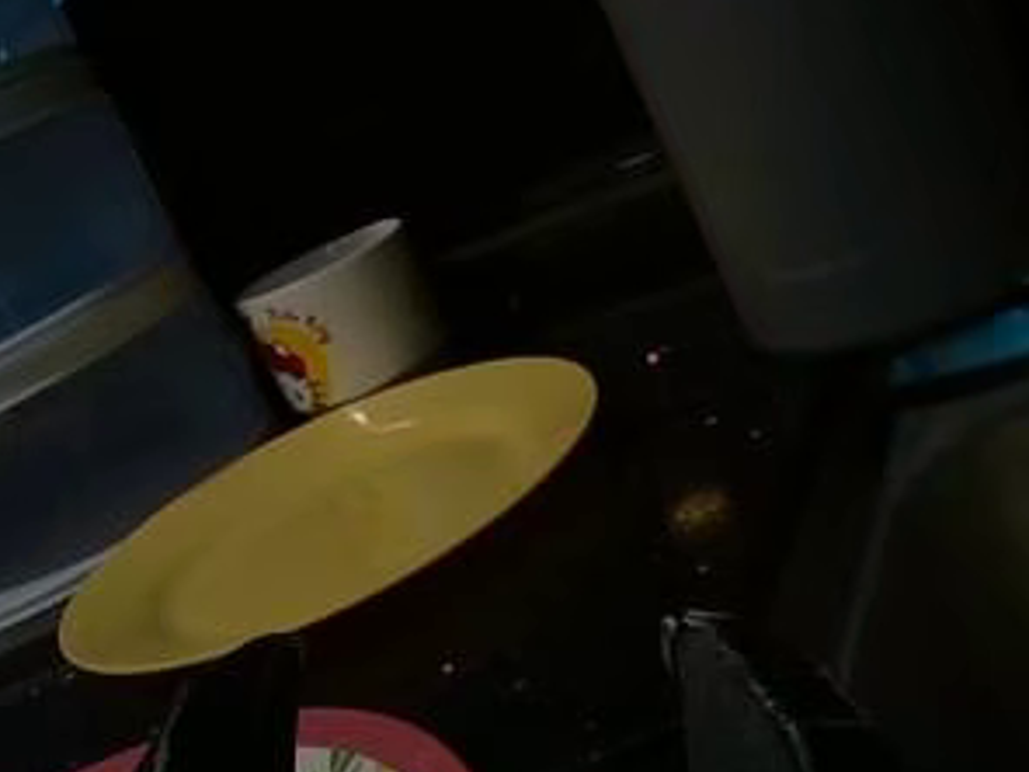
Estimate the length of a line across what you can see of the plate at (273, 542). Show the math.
True span ≈ 21.2 cm
Endpoints: (62, 648), (594, 382)
Span in pixels = √((594 - 62)² + (648 - 382)²) = 595 px
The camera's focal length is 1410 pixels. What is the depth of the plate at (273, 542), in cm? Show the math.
Distance = focal length × true span / span in pixels = 1410 × 21.2 / 595 = 50.2 cm
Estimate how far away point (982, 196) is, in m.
0.443
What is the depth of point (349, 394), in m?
0.610
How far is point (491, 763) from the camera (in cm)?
33.2
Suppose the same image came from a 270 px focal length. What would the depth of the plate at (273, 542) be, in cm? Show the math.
Distance = focal length × true span / span in pixels = 270 × 21.2 / 595 = 9.6 cm
